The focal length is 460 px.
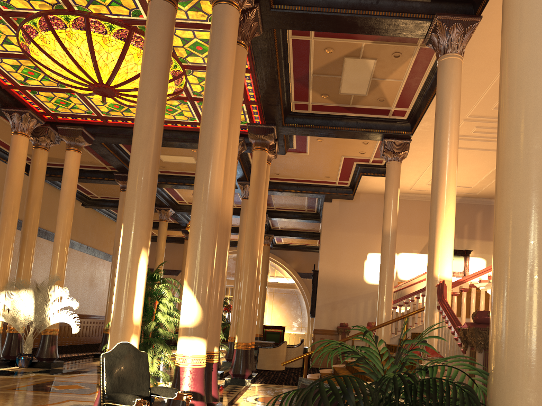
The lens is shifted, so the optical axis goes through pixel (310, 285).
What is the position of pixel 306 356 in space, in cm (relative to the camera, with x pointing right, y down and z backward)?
(0, 130, -834)

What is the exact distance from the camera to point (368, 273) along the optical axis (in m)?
16.3

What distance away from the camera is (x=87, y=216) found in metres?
20.1

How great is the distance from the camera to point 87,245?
66.6 feet

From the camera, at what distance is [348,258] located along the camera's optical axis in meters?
16.4

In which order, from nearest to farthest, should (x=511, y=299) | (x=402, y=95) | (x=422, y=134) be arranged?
(x=511, y=299) < (x=402, y=95) < (x=422, y=134)

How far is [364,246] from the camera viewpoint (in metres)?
16.4

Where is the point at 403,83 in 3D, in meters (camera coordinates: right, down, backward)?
(1.82, -3.92, -8.95)

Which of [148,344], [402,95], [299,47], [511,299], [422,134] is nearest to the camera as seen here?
[511,299]

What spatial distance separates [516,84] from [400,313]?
8734 mm

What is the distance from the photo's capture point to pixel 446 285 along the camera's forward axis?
634cm

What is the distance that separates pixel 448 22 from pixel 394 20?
78 centimetres

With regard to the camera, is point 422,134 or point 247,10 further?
point 422,134

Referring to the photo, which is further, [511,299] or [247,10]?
[247,10]

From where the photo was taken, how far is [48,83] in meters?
9.84

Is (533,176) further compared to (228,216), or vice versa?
(228,216)

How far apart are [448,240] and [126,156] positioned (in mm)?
11077

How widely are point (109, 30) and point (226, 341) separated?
59.5 feet

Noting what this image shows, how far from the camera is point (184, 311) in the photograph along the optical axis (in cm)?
547

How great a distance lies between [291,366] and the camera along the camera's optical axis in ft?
49.6

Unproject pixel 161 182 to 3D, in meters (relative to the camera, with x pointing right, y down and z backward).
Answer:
(-5.00, -3.48, -15.64)

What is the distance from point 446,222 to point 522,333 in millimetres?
4593

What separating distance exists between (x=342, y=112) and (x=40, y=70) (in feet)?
20.4
